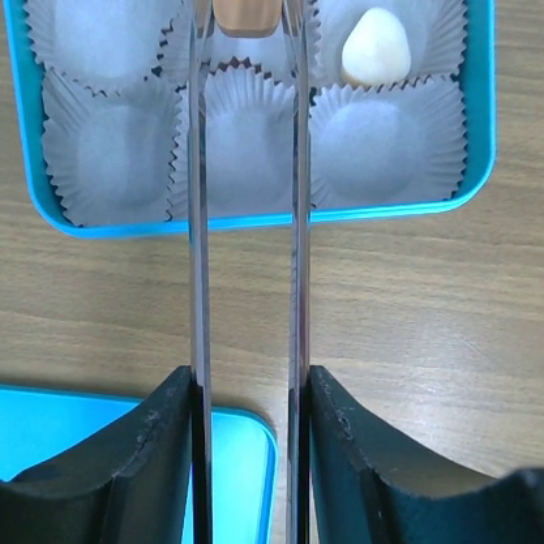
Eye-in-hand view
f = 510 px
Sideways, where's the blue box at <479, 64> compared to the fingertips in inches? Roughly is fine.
right 4 in
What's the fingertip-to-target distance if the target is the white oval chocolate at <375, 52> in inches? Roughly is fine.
6 in
